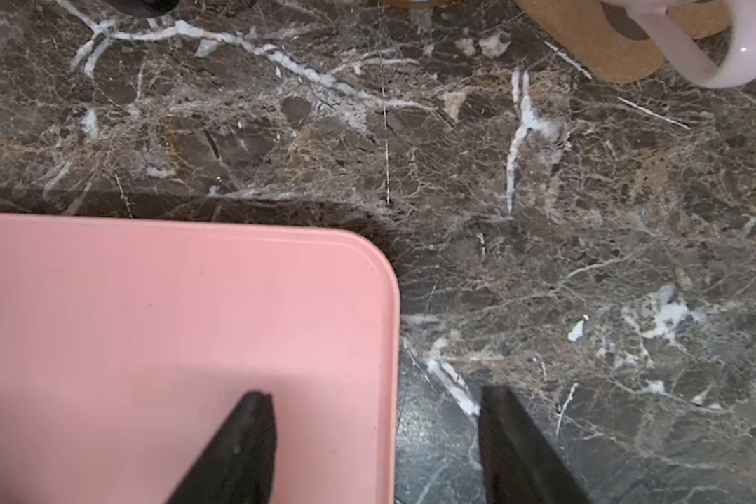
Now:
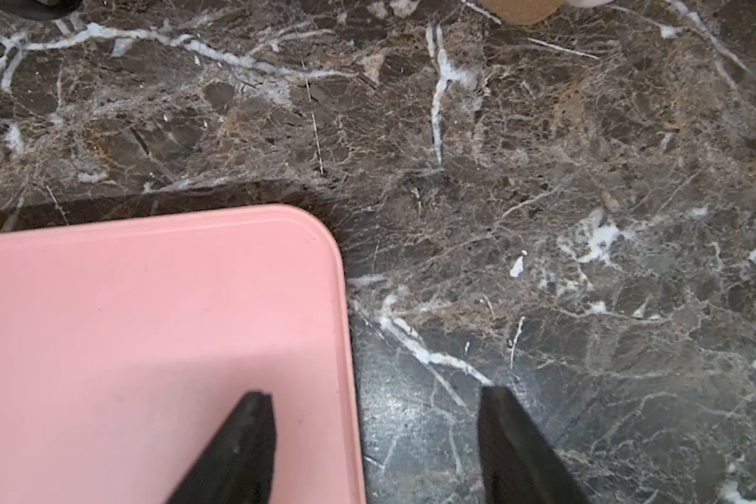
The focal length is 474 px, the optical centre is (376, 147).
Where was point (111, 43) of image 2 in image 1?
[196, 43]
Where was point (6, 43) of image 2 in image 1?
[95, 28]
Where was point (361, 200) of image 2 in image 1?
[424, 237]
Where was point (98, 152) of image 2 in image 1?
[169, 149]
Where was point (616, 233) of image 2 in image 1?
[685, 312]
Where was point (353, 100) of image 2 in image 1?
[429, 134]
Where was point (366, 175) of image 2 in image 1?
[432, 212]
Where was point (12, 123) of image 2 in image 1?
[90, 108]
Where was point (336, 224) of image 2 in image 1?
[396, 257]
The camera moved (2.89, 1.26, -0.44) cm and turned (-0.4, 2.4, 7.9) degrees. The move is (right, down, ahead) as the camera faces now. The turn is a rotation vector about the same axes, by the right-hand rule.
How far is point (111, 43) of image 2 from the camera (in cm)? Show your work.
Same point in image 1: (196, 43)
Lens distortion: small
Without the rotation = (196, 43) rotated by (0.4, -2.4, -7.9) degrees = (160, 65)
Parallax in x = 160 - 111 = 49 px
Pixels from centre = 160 - 376 = -216 px
Depth = (focal length * move right - pixels from centre * move ahead) / parallax = (474 * 2.89 - (-216) * (-0.44)) / 49 = (1369.86 - 95.04) / 49 = 1274.82 / 49 = 26.0 cm
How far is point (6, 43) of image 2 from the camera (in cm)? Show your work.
Same point in image 1: (95, 28)
Lens distortion: small
Without the rotation = (95, 28) rotated by (0.4, -2.4, -7.9) degrees = (53, 64)
Parallax in x = 53 - 6 = 47 px
Pixels from centre = 53 - 376 = -323 px
Depth = (focal length * move right - pixels from centre * move ahead) / parallax = (474 * 2.89 - (-323) * (-0.44)) / 47 = (1369.86 - 142.12) / 47 = 1227.74 / 47 = 26.1 cm
